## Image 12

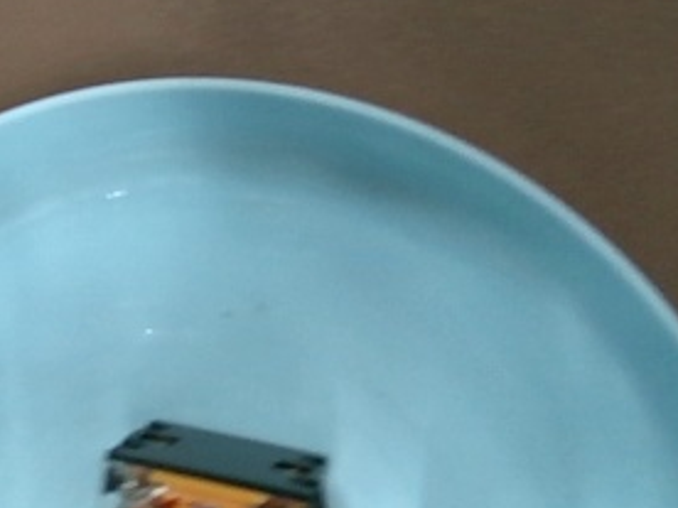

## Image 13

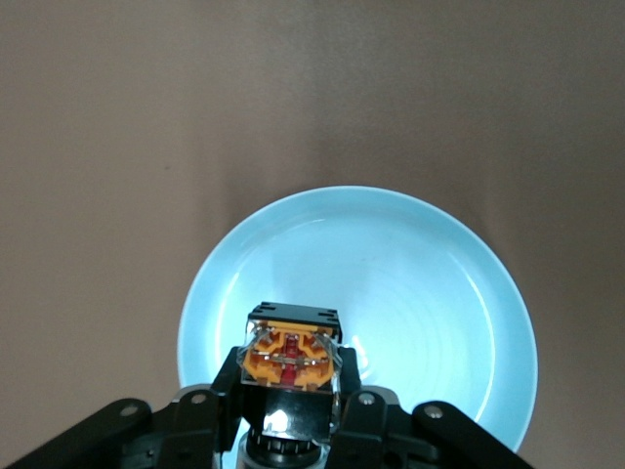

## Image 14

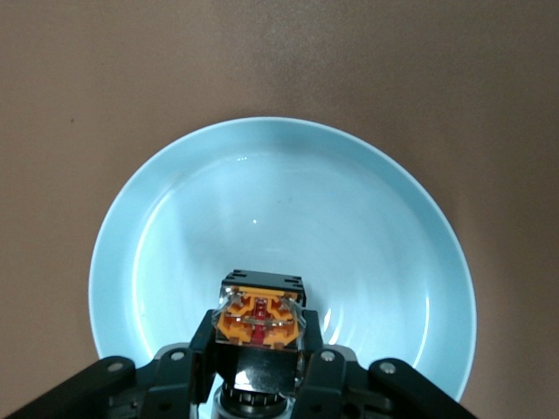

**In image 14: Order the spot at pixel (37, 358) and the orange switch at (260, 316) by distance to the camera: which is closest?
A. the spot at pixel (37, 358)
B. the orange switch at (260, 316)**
B. the orange switch at (260, 316)

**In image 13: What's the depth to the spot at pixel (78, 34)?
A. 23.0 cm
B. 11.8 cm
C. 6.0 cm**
A. 23.0 cm

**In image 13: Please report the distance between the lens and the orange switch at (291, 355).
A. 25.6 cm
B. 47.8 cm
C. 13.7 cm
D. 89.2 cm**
C. 13.7 cm

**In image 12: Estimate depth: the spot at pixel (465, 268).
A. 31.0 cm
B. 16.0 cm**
B. 16.0 cm

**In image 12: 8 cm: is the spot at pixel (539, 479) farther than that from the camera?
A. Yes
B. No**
A. Yes

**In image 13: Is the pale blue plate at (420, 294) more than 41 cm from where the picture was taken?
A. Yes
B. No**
B. No

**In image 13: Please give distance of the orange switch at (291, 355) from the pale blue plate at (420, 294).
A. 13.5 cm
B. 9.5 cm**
B. 9.5 cm

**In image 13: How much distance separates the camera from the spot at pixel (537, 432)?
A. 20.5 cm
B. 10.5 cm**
A. 20.5 cm

